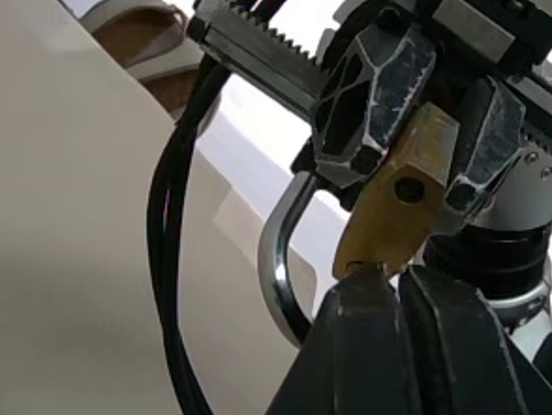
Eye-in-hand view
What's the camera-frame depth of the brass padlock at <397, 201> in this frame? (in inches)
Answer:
~4.8 in
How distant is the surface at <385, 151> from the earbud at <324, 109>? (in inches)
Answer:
I can't spot any earbud.
